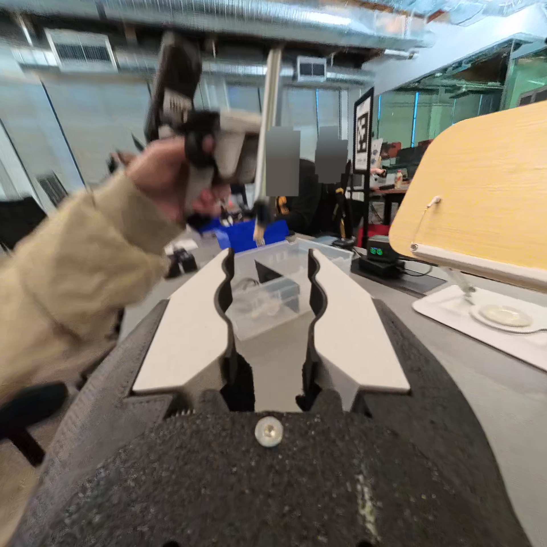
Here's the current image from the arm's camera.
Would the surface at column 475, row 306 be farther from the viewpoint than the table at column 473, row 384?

yes

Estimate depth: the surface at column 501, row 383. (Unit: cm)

Somewhere near 28.2 cm.

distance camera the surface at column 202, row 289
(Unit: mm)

The surface at column 202, row 289 sits about 98 mm away.

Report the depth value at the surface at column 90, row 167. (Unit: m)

About 4.109 m from the camera.

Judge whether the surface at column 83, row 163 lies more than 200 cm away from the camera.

yes

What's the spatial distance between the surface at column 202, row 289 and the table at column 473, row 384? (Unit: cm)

Somewhere around 36.1 cm.

